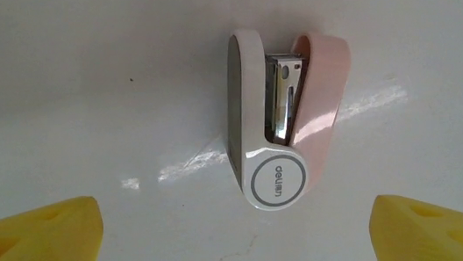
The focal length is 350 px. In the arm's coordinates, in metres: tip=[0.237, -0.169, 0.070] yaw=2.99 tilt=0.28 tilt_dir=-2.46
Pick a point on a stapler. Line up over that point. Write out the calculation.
Stapler: pixel (278, 128)
Where the gripper would land: (210, 138)
Gap right in the picture ≈ 0.022 m
Gap up in the picture ≈ 0.010 m
Picture right, in the arm's axes = (cos(yaw), sin(yaw)) = (cos(2.99), sin(2.99)) = (-0.989, 0.151)
Picture up, in the arm's axes = (-sin(yaw), cos(yaw)) = (-0.151, -0.989)
Move = gap right · picture right + gap up · picture up = 0.022 · (-0.989, 0.151) + 0.010 · (-0.151, -0.989) = (-0.023, -0.007) m
Target = tip + move = (0.237, -0.169) + (-0.023, -0.007) = (0.214, -0.176) m
Distance to move = √((-0.023)² + (-0.007)²) = 0.024 m
Lined up before moving (within 0.02 m)? 0.024 ≥ 0.02, so no
